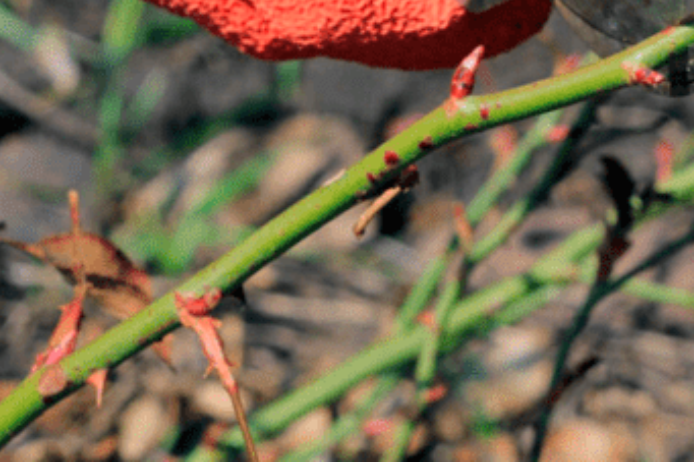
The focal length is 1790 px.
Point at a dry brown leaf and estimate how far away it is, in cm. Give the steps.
Location: (98, 269)
Opposite edges: (43, 239), (149, 302)
Size in pixels = sqrt((149 - 43)^2 + (302 - 239)^2) = 123 px
Physical size: about 2.6 cm
Distance = focal length * physical size / size in pixels = 1790 * 2.6 / 123 = 37.8 cm
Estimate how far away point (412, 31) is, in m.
0.37
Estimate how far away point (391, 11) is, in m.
0.37
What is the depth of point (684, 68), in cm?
33.8
